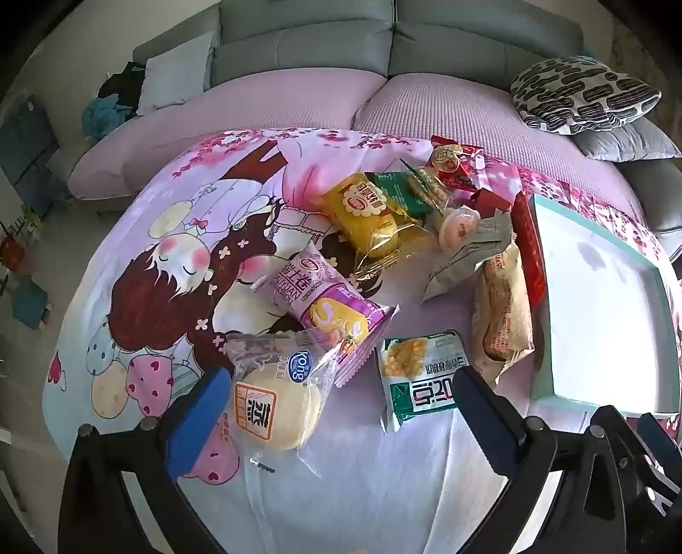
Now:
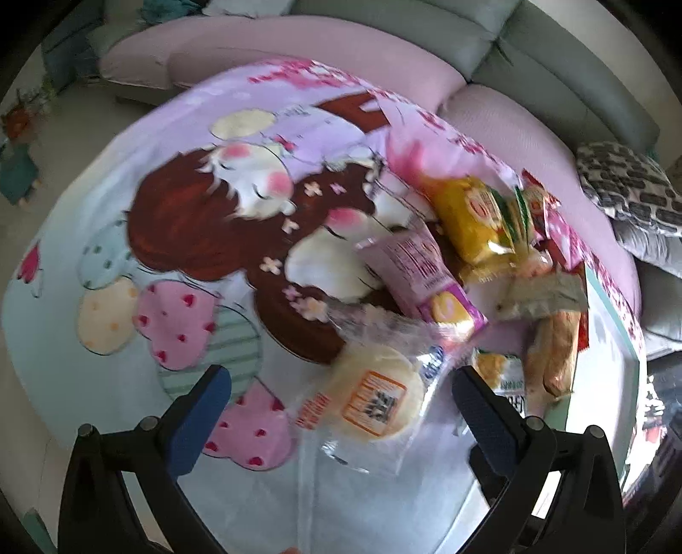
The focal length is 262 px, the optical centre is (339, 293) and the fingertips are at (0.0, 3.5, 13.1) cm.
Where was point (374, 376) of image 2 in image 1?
[242, 388]
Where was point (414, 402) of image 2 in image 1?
[300, 407]
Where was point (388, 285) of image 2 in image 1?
[287, 310]
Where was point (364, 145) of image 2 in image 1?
[261, 195]
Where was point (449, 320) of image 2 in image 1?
[329, 322]
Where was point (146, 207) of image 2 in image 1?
[118, 309]
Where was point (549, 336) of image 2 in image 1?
[485, 295]
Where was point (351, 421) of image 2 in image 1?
[245, 429]
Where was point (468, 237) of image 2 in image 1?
[357, 234]
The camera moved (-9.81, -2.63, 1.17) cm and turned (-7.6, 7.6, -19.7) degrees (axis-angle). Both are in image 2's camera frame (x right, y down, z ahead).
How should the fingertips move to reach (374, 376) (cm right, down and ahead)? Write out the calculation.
Match in image 1: (242, 388)
Lens distortion: small
With the camera's turn undone = (242, 388) rotated by (7.6, -7.6, 19.7) degrees = (182, 311)
Shift in x = 182 - 374 = -192 px
Pixels from centre = 182 - 339 = -157 px
Depth = (focal length * move right - pixels from centre * move ahead) / shift = (262 * (-9.81) - (-157) * 1.17) / (-192) = (-2570.22 - (-183.69)) / (-192) = -2386.53 / (-192) = 12.4 cm
Right of the camera ~ 1.7 cm
Down from the camera ~ 4.1 cm
Offset = (right, down, depth) - fingertips = (1.7, 4.1, 12.4) - (0.0, 3.5, 13.1) = (1.7, 0.6, -0.7) cm
Between the fingers? yes
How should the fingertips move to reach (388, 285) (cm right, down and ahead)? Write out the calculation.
Match in image 1: (287, 310)
Lens distortion: small
With the camera's turn undone = (287, 310) rotated by (7.6, -7.6, 19.7) degrees = (253, 250)
Shift in x = 253 - 388 = -135 px
Pixels from centre = 253 - 339 = -86 px
Depth = (focal length * move right - pixels from centre * move ahead) / shift = (262 * (-9.81) - (-86) * 1.17) / (-135) = (-2570.22 - (-100.62)) / (-135) = -2469.6 / (-135) = 18.3 cm
Right of the camera = (x - centre x) * depth / focal length = (388 - 339) * 18.3 / 262 = 3.4 cm
Down from the camera = (y - centre y) * depth / focal length = (285 - 293) * 18.3 / 262 = -0.6 cm
Offset = (right, down, depth) - fingertips = (3.4, -0.6, 18.3) - (0.0, 3.5, 13.1) = (3.4, -4.1, 5.2) cm
Between the fingers? no
